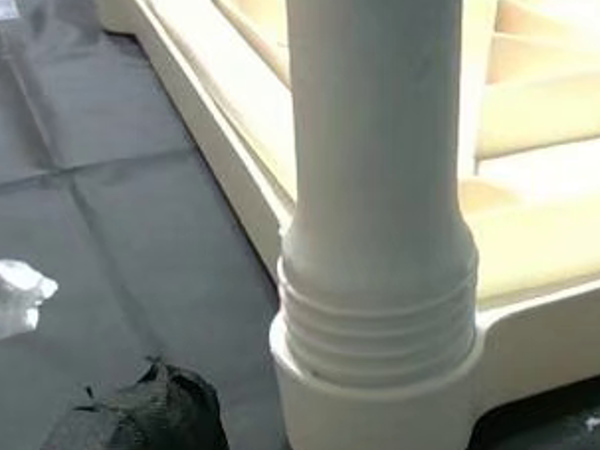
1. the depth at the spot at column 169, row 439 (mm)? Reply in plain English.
I'd estimate 86 mm.
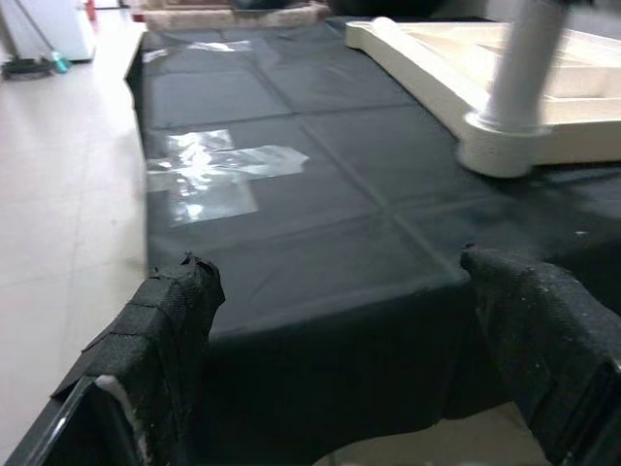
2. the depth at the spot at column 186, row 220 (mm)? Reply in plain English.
I'd estimate 252 mm.
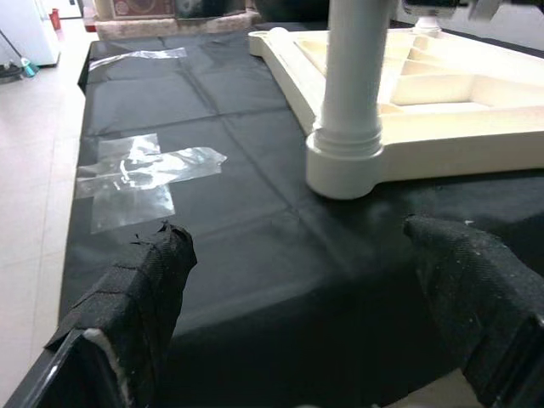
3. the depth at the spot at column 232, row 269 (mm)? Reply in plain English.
I'd estimate 201 mm.
